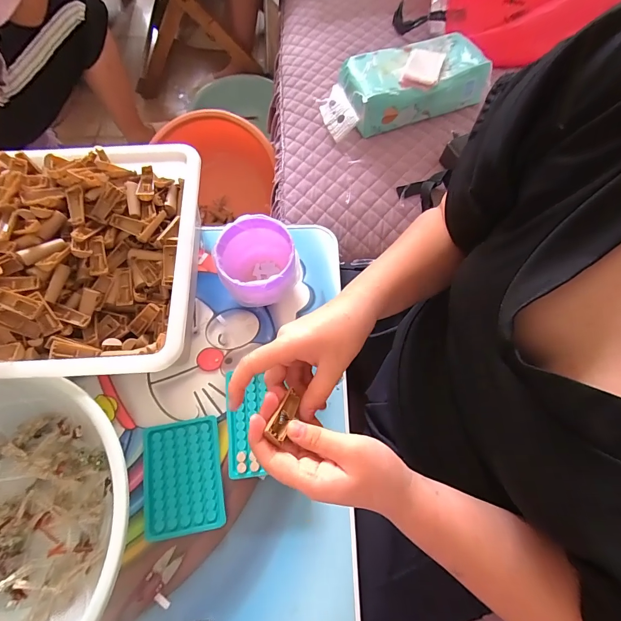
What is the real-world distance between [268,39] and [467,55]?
1.057m

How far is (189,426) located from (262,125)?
1290 mm

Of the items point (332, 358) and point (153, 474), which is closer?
point (332, 358)

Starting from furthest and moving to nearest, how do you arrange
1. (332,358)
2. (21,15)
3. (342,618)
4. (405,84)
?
(21,15) > (405,84) > (342,618) > (332,358)

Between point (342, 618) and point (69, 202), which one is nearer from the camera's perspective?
point (342, 618)

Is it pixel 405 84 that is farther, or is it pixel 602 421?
pixel 405 84

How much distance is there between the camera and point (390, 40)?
88.0 centimetres

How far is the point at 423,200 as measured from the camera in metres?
0.659

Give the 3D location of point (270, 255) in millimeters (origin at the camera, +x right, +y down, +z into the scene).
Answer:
(-65, -88, 559)

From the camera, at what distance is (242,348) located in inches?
20.30

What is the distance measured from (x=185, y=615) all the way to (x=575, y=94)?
23.43 inches

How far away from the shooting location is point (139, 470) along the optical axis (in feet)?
1.465

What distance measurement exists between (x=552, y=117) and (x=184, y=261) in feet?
1.260

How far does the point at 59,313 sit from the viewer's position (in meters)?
0.421

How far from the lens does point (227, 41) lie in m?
1.203

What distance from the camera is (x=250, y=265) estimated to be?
1.808ft

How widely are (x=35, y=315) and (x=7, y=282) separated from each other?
0.180 ft

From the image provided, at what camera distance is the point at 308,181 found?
0.720 metres

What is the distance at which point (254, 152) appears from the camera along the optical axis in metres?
0.982

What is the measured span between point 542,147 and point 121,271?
1.549 ft

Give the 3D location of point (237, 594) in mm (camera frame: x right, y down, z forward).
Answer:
(-84, 327, 402)

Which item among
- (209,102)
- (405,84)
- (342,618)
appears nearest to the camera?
(342,618)

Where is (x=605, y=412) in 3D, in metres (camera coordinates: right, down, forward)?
(0.164, 0.056, 0.193)
